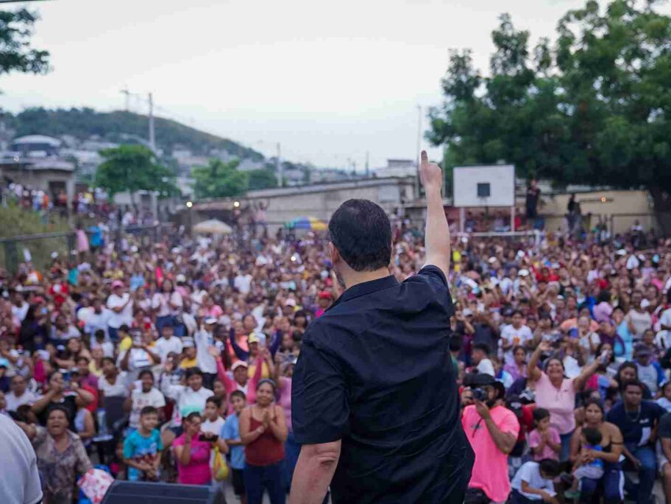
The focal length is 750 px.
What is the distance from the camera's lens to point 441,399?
1.94 metres

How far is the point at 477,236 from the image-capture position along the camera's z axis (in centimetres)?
2219

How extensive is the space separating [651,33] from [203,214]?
22.4 metres

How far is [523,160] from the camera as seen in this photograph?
27.5 m

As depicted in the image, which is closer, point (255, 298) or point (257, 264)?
point (255, 298)

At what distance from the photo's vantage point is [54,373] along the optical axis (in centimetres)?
743

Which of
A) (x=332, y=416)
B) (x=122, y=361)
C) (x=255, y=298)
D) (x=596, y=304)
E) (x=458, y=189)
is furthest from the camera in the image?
(x=458, y=189)

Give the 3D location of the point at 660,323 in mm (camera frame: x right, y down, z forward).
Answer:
(4134, 913, 9552)

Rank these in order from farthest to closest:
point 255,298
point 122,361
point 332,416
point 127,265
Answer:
1. point 127,265
2. point 255,298
3. point 122,361
4. point 332,416

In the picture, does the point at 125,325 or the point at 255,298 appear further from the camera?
the point at 255,298

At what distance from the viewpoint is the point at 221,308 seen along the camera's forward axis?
12.1m

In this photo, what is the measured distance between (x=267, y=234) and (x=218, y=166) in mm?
38775

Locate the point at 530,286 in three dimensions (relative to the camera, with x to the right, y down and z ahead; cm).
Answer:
(339, 60, 1307)

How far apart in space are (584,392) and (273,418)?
298cm

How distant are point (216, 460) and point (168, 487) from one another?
123 inches

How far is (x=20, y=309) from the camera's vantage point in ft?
36.9

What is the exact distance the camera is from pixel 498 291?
1228cm

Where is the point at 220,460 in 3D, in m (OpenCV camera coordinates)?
(-1.04, 1.88, 6.74)

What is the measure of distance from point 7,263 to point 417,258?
893cm

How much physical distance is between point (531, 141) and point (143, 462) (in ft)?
76.3

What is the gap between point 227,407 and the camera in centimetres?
744

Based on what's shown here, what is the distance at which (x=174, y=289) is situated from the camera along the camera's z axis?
40.3 feet

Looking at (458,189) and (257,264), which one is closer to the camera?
(257,264)
